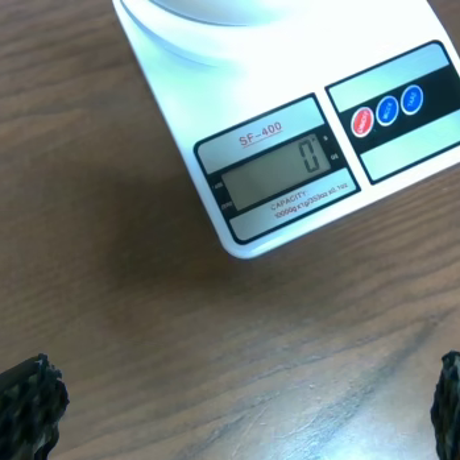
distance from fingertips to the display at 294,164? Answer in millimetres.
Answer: Close to 138 mm.
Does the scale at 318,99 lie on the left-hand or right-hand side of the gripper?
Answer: Right, judging by the image.
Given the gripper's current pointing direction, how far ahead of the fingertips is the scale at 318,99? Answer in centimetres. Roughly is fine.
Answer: Around 15 cm to go.
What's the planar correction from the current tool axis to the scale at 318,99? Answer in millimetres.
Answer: The gripper should go 33 mm to the right and 40 mm up.
